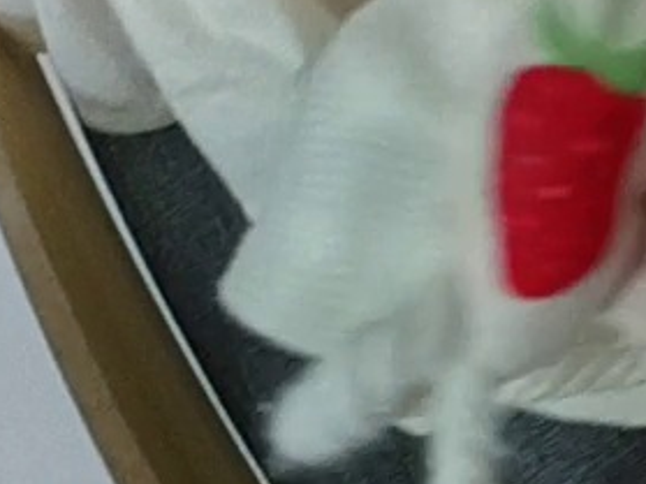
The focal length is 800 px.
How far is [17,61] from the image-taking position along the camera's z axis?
232mm

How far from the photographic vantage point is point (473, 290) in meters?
0.066

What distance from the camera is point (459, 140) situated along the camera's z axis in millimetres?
64

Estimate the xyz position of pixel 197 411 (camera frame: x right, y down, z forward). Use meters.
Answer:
(-0.029, 0.038, 0.180)

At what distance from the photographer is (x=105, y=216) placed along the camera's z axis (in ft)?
0.702

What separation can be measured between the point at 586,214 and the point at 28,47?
0.218 m

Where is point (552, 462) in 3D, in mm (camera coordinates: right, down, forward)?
(44, 43, 147)

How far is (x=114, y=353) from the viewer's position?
0.170 m

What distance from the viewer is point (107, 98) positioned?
210 millimetres

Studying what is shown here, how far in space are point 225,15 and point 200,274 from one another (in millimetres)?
93

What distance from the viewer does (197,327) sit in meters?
0.197

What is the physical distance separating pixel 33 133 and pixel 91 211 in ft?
0.097

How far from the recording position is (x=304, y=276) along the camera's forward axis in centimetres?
7.5

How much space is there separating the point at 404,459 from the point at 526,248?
0.107 metres

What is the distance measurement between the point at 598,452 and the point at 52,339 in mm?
117

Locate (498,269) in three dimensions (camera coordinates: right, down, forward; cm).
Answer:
(1.4, 0.2, 6.4)

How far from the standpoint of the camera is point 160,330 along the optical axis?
0.195 meters

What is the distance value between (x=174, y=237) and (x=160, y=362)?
0.124ft
